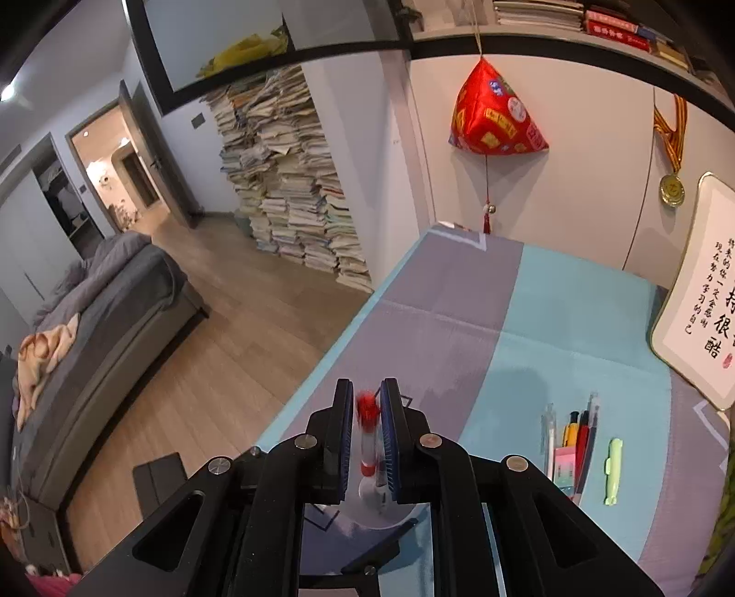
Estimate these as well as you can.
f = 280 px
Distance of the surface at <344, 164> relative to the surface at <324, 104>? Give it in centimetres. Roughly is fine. That's roughly 18 cm.
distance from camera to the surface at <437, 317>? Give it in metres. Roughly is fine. Somewhere near 0.35 m.
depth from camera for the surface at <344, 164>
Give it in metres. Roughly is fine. 0.69 m, roughly.
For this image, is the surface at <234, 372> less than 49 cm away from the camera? no
